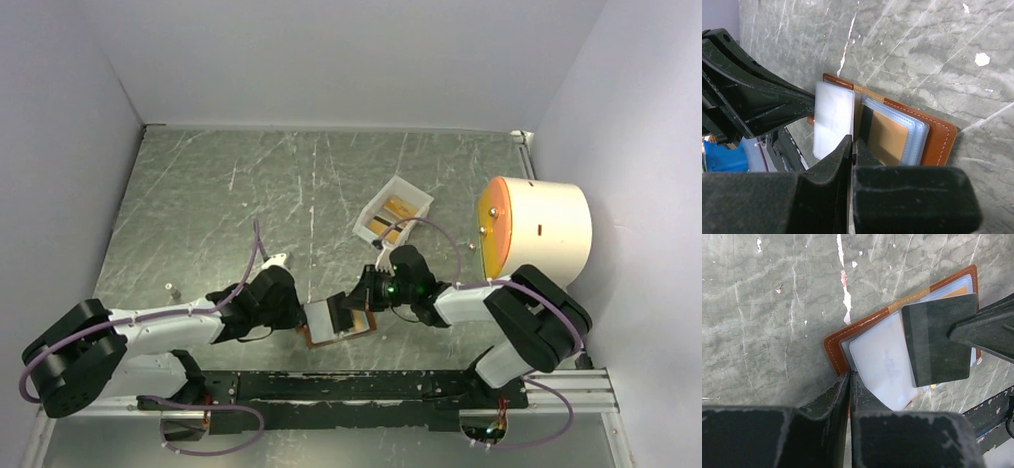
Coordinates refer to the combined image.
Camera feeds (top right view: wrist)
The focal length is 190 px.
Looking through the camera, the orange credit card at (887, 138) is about 5.3 in away.
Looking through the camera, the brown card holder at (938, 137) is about 4.3 in away.
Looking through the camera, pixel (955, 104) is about 4.5 in away.
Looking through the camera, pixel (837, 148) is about 4.5 in away.
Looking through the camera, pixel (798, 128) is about 11.9 in away.
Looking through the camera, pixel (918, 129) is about 4.4 in away.
